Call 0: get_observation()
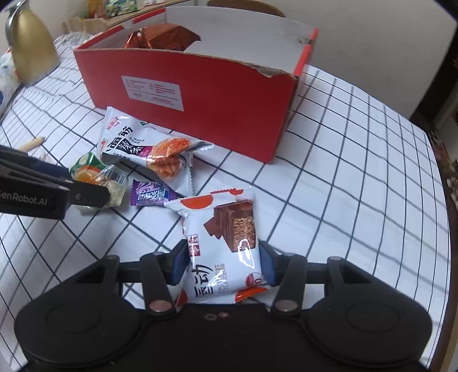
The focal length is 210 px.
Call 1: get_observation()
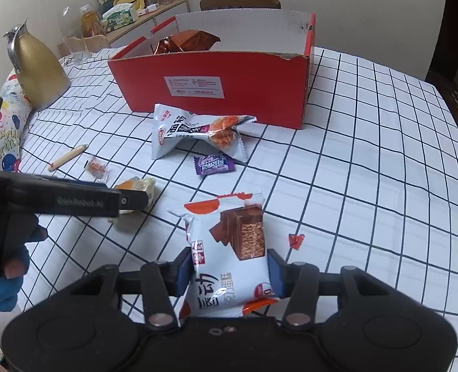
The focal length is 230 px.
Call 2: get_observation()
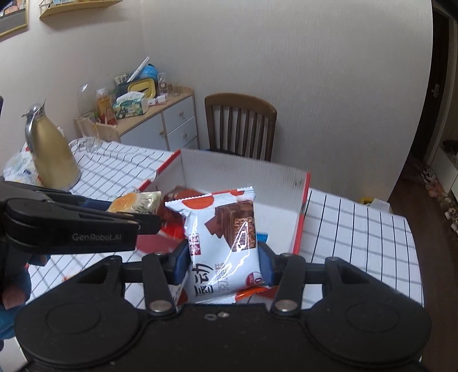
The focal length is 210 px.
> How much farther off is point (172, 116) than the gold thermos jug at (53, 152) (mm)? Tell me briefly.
Something like 581 mm.
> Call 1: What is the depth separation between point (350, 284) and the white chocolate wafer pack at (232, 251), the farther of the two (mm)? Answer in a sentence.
The white chocolate wafer pack at (232, 251) is 57 mm farther back.
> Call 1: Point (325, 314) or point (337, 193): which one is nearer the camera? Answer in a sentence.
The closer one is point (325, 314).
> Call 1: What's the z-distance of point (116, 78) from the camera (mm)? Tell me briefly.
Somewhere near 301 mm.
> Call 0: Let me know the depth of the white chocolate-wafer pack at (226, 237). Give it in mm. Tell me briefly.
Somewhere near 133 mm.
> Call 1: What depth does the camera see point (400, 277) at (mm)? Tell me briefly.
About 167 mm from the camera.
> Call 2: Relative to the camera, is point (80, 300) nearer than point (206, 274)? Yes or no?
yes
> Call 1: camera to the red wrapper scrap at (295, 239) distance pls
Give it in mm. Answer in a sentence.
I'd say 208 mm.
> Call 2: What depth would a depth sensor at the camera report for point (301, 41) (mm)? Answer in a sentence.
It's about 754 mm away.
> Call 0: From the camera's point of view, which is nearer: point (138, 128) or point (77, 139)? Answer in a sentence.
Point (138, 128) sits closer.
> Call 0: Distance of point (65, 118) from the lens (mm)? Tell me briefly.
Looks like 262 mm.
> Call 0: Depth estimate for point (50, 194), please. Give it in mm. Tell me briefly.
87 mm.
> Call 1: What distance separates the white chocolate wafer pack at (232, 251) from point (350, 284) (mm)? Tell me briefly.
Looks like 72 mm.
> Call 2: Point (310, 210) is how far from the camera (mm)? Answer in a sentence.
The camera is 444 mm from point (310, 210).
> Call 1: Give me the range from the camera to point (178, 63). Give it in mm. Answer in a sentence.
I'd say 248 mm.
